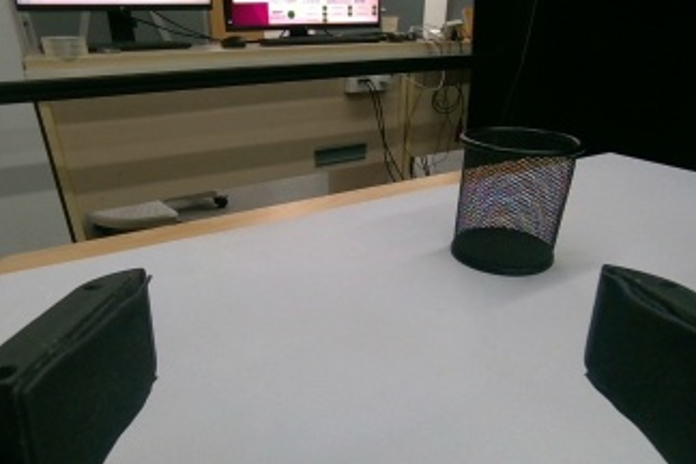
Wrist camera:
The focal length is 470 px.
What width must the gripper clear to close on the cup seen at column 520, row 160? Roughly 7.4cm.
the depth at the cup seen at column 520, row 160? Roughly 31.9cm.
